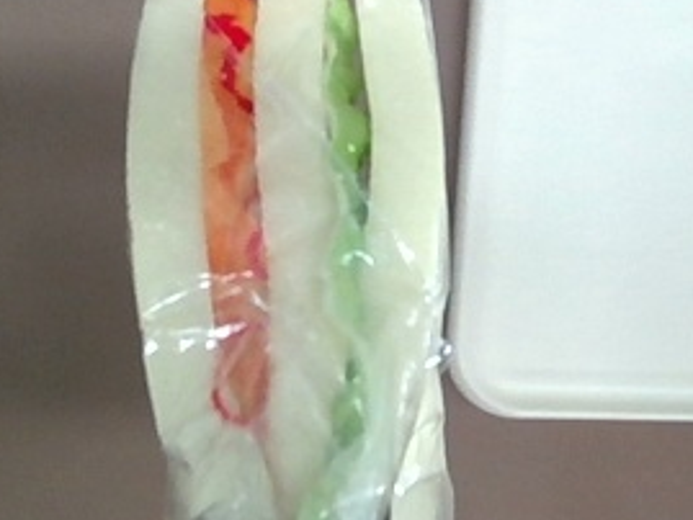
* **est. distance the sandwich at column 287, row 302 to point column 382, row 338:** 0.5 in
* **which farther point column 629, row 29 or the sandwich at column 287, row 302:** point column 629, row 29
* **point column 488, row 240 depth:** 17.0 in
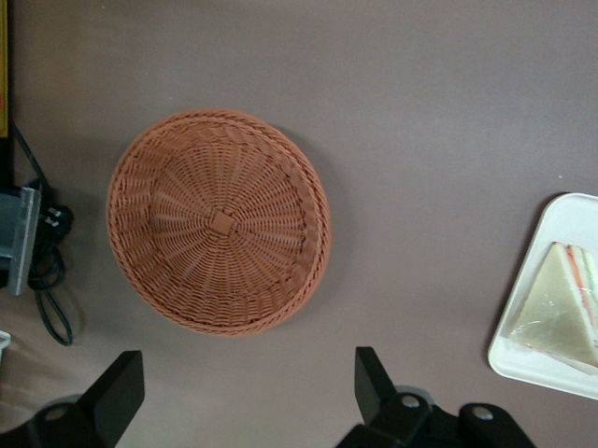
* **est. distance the sandwich at column 561, row 304 to the tray at column 522, row 360:** 4.0 in
* **which farther point column 451, row 343 or point column 512, row 125:** point column 451, row 343
* **the sandwich at column 561, row 304 depth:** 17.9 in
